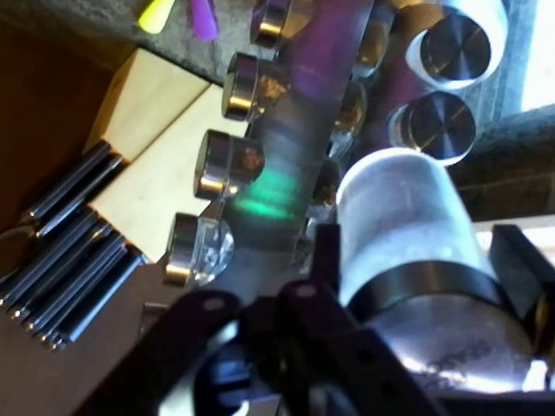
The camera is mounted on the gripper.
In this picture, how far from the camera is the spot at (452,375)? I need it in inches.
5.3 inches

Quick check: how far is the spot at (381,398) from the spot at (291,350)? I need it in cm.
3.4 centimetres

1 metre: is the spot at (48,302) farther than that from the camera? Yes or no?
No

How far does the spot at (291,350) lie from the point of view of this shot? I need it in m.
0.117 metres

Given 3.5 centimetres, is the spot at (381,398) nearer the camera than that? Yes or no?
No

